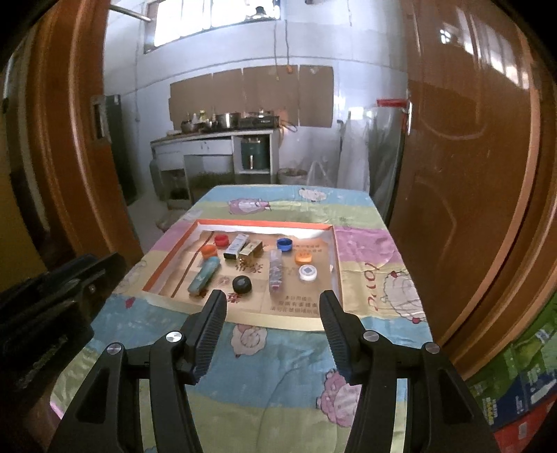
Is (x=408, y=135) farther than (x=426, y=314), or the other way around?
(x=408, y=135)

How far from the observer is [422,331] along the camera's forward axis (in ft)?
0.787

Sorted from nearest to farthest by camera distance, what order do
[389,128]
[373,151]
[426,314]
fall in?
[426,314]
[389,128]
[373,151]

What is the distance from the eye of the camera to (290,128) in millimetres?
1927

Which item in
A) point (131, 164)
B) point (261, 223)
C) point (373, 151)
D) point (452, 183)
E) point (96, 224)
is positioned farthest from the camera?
point (131, 164)

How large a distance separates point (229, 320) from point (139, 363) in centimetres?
22.1

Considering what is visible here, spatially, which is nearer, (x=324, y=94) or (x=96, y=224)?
(x=96, y=224)

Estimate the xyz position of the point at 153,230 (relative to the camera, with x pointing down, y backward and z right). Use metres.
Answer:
(-0.072, -1.749, -1.116)

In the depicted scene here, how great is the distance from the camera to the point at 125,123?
2.049 meters

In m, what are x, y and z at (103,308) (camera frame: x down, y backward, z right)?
(0.124, -0.277, -0.304)

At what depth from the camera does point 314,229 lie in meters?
0.432

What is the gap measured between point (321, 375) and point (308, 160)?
2117 millimetres

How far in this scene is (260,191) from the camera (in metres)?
0.677

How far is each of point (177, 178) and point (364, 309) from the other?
2142 mm

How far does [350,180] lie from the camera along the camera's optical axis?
143.0cm

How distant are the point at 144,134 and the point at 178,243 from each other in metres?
2.662

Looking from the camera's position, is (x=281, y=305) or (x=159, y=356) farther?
(x=281, y=305)

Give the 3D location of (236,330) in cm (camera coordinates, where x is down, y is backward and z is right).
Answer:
(12.3, -26.6, -5.1)

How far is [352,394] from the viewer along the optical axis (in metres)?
0.184

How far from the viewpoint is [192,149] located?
66.82 inches

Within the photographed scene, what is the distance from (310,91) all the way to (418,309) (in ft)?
6.933

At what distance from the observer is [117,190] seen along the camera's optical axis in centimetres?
32.2

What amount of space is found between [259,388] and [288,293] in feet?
0.505
